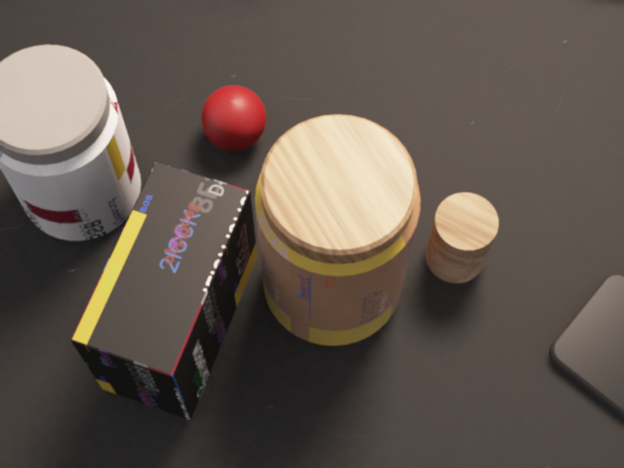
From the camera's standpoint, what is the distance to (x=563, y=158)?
25.65 inches

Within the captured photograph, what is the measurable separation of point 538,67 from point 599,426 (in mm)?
238

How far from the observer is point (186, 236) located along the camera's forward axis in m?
0.530

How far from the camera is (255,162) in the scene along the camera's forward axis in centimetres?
64.9

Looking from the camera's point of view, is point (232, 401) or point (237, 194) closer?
point (237, 194)

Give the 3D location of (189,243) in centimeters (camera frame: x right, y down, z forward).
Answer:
(-6.2, 0.5, 52.9)

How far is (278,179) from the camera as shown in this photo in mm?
494

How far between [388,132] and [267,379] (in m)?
0.170

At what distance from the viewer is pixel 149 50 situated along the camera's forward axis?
683 millimetres

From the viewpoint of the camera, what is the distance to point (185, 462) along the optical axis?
1.879ft

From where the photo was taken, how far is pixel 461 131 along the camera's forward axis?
0.659 meters

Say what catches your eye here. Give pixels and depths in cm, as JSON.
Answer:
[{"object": "ball", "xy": [233, 118], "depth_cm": 61.9}]

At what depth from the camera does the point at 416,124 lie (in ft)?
2.168

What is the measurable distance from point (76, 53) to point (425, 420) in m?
0.277

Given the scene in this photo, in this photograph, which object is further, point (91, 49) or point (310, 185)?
point (91, 49)

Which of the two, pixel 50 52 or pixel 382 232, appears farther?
pixel 50 52

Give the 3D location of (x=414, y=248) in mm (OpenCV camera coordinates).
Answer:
(62, 9, 626)

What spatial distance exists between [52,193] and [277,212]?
14.5 centimetres
